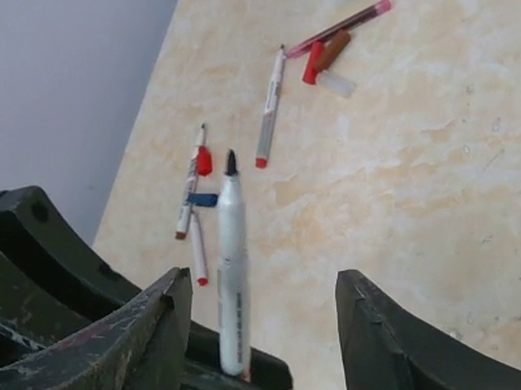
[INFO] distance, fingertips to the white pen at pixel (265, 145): 361 millimetres
